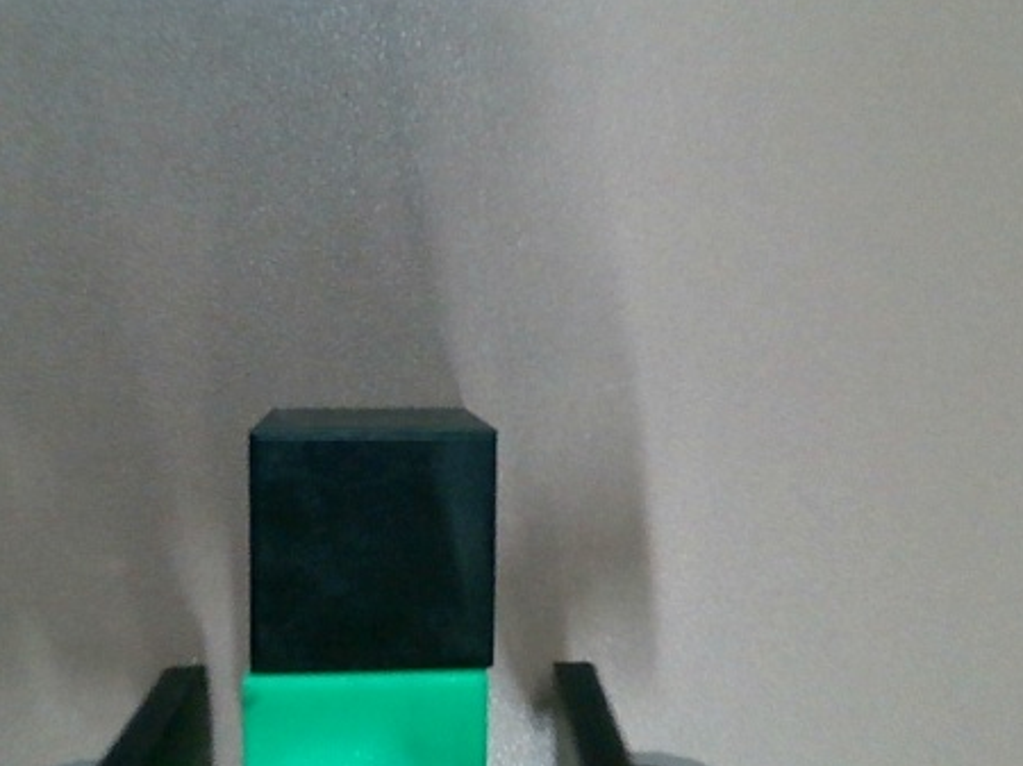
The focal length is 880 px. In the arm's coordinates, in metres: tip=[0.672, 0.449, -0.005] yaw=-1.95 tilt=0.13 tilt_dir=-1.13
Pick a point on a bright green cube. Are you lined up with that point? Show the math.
Bright green cube: at (364, 762)
Where the gripper would land: (379, 701)
Offset right in the image ≈ -0.003 m
Offset up in the image ≈ 0.008 m, ignoring height (the point only appears below the landing spot because of the viewpoint)
Image right, in the arm's axes = (cos(yaw), sin(yaw)) = (cos(-1.95), sin(-1.95)) = (-0.370, -0.929)
Image up, in the arm's axes = (-sin(yaw), cos(yaw)) = (0.929, -0.370)
Move = offset right × image right + offset up × image up = -0.003 × (-0.370, -0.929) + 0.008 × (0.929, -0.370) = (0.009, 0.000) m
Target = tip + move = (0.672, 0.449) + (0.009, 0.000) = (0.681, 0.449) m
Distance to move = √(0.009² + 0.000²) = 0.009 m
Lined up (within 0.02 m)? 0.009 < 0.02, so yes
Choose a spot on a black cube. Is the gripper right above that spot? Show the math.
Black cube: at (373, 512)
Where the gripper would land: (379, 701)
Offset right in the image ≈ -0.001 m
Offset up in the image ≈ 0.044 m
Image right, in the arm's axes = (cos(yaw), sin(yaw)) = (cos(-1.95), sin(-1.95)) = (-0.370, -0.929)
Image up, in the arm's axes = (-sin(yaw), cos(yaw)) = (0.929, -0.370)
Move = offset right × image right + offset up × image up = -0.001 × (-0.370, -0.929) + 0.044 × (0.929, -0.370) = (0.041, -0.015) m
Target = tip + move = (0.672, 0.449) + (0.041, -0.015) = (0.713, 0.434) m
Distance to move = √(0.041² + (-0.015)²) = 0.044 m
Lined up (within 0.02 m)? 0.044 ≥ 0.02, so no
